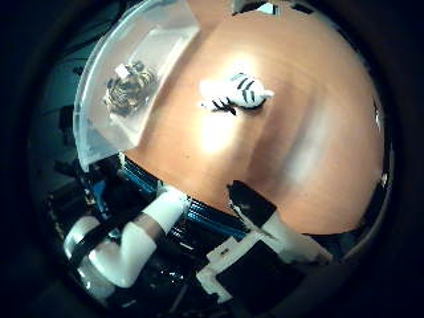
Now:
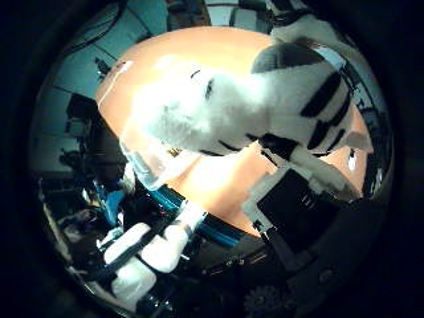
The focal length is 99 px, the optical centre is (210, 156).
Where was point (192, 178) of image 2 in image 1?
[154, 143]
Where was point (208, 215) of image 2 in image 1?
[194, 201]
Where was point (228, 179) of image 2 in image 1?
[211, 131]
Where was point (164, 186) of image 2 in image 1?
[136, 164]
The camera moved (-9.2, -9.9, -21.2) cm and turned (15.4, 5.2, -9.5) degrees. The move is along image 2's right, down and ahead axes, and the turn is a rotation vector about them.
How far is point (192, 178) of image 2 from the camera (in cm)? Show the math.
Same point in image 1: (154, 143)
Lens distortion: too large to triangulate
Depth by eye: about 45.5 cm
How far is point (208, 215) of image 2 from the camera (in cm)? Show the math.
Same point in image 1: (194, 201)
Lens distortion: too large to triangulate
Depth by eye: about 46.6 cm
